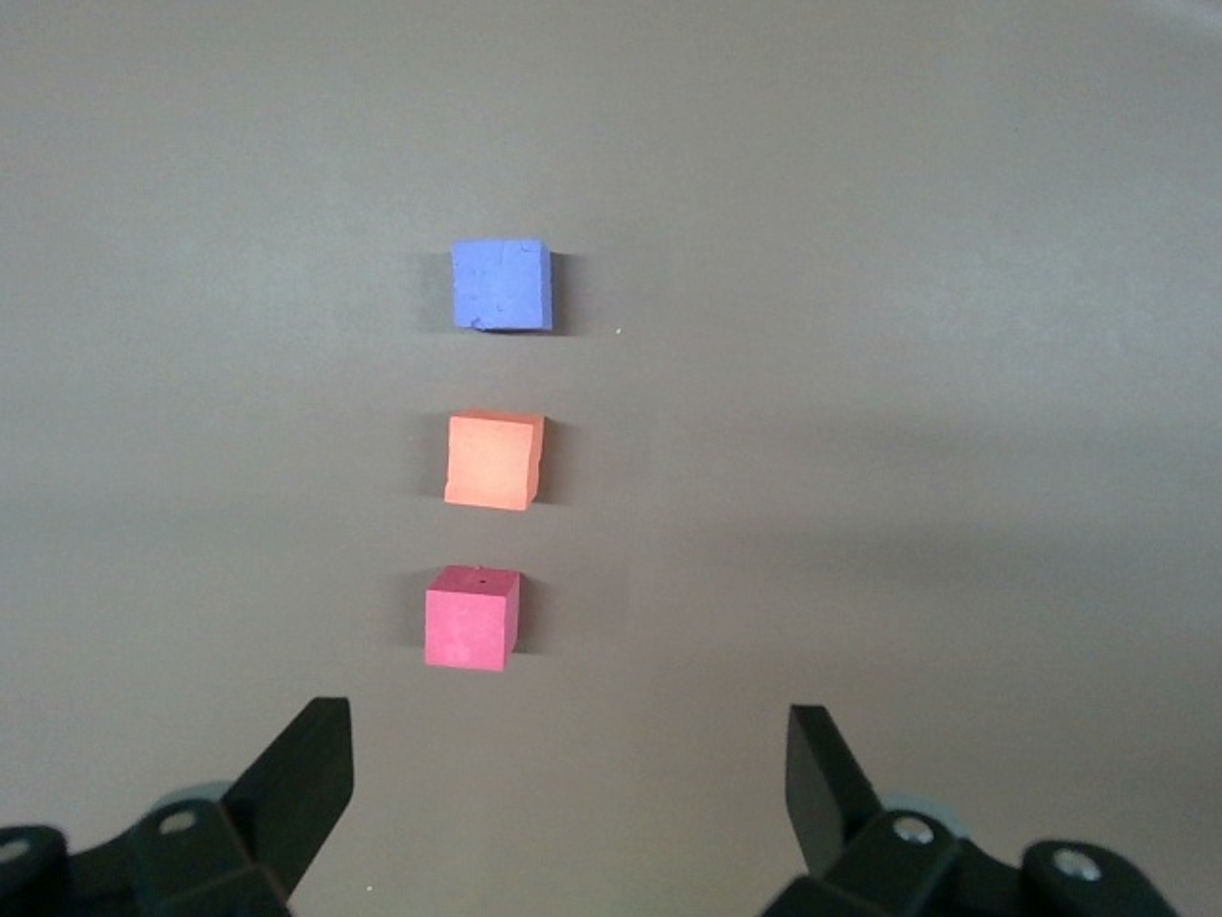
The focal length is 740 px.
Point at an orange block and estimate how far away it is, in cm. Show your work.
Location: (493, 447)
Edges: (490, 508), (497, 412)
Apparent span = sqrt((497 - 490)**2 + (508 - 412)**2) = 96 px
Real span ~ 6.8 cm
Distance from the camera = focal length * real span / apparent span = 740 * 6.8 / 96 = 52.4 cm
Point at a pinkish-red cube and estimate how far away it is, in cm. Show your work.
Location: (468, 600)
Edges: (467, 668), (475, 567)
Apparent span = sqrt((475 - 467)**2 + (668 - 567)**2) = 101 px
Real span ~ 7.9 cm
Distance from the camera = focal length * real span / apparent span = 740 * 7.9 / 101 = 57.9 cm
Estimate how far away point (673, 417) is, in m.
0.57
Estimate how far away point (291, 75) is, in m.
0.54
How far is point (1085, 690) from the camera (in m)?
0.60
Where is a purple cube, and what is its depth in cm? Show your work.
Location: (503, 276)
Edges: (455, 284), (550, 284)
Apparent span = 550 - 455 = 95 px
Real span ~ 6.5 cm
Distance from the camera = focal length * real span / apparent span = 740 * 6.5 / 95 = 50.6 cm
